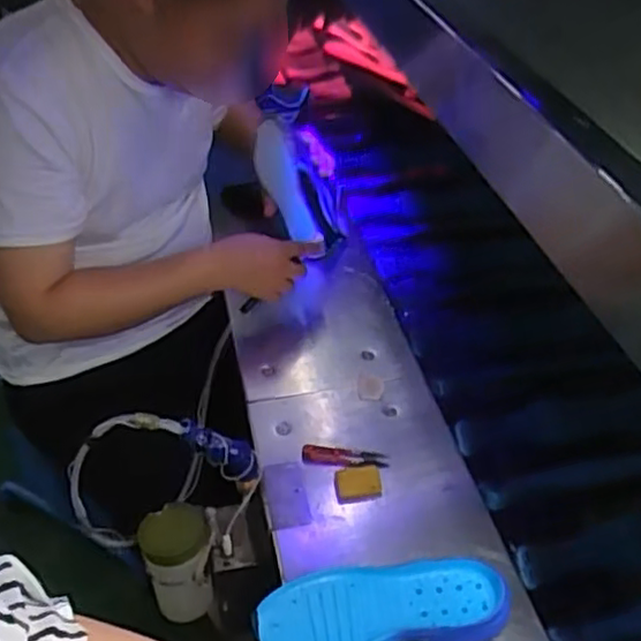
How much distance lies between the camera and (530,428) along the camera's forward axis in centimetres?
99.3

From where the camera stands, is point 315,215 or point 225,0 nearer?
point 225,0

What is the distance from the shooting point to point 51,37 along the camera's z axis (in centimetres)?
83.2

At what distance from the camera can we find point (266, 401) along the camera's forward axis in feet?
3.057

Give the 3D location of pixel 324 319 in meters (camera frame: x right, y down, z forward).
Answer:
(0.006, 0.000, 1.083)

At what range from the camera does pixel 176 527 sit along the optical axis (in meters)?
0.823

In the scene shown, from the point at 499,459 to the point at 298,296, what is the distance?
16.04 inches

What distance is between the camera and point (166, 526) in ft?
2.703

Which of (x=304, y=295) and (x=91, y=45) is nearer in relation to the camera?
(x=91, y=45)

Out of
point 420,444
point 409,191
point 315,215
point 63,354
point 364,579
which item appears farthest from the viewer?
point 409,191

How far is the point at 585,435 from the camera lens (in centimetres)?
97.8

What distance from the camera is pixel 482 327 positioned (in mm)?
1200

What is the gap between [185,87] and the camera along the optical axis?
0.998m

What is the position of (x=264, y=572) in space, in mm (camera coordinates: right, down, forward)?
(-63, 286, 798)

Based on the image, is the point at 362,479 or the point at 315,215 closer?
the point at 362,479

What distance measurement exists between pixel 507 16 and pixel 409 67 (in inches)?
18.72

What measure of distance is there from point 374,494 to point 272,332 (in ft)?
1.138

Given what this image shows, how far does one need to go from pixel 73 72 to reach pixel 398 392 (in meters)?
0.547

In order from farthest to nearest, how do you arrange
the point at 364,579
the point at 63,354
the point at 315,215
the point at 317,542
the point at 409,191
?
the point at 409,191 > the point at 315,215 > the point at 63,354 > the point at 317,542 > the point at 364,579

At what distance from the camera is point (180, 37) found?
0.898 metres

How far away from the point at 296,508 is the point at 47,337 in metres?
0.407

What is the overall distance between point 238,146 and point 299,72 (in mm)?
910

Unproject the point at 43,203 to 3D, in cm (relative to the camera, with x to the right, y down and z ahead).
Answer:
(-33.1, -13.9, 85.9)
